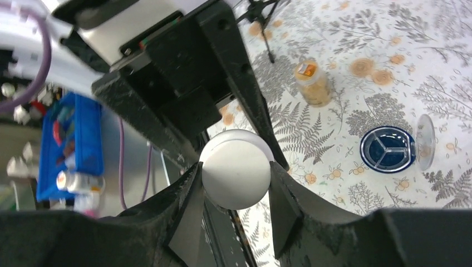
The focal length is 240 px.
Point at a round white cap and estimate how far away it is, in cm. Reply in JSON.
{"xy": [236, 165], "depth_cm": 13.1}
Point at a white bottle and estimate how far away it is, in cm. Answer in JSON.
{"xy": [77, 183], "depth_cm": 64.0}
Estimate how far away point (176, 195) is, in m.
0.090
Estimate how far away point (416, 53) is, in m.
0.395
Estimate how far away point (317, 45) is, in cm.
49.5
